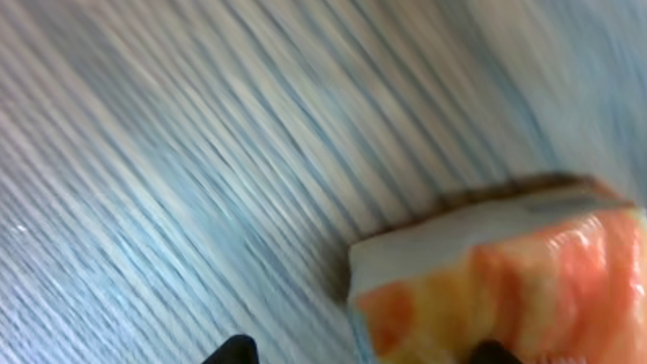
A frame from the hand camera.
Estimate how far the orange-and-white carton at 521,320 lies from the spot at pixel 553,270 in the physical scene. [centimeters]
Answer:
about 1.0 cm
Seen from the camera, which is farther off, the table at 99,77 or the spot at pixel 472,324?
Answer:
the table at 99,77
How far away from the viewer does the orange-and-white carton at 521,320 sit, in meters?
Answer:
about 0.089 m
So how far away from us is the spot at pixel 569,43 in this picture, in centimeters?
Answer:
about 9.4 cm
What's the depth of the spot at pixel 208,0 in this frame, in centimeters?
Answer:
about 10.6 cm
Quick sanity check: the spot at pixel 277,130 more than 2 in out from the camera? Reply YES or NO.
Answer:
YES
